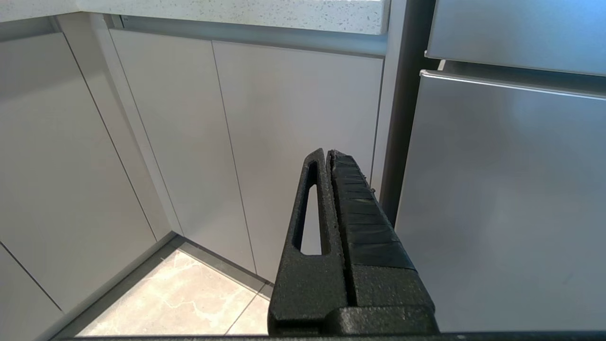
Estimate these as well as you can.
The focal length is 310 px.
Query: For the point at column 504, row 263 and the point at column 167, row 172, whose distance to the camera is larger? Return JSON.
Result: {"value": "point at column 167, row 172"}
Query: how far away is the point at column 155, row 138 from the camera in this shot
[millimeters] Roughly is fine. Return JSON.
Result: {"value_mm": 797}
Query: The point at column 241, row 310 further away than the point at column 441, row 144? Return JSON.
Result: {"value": true}
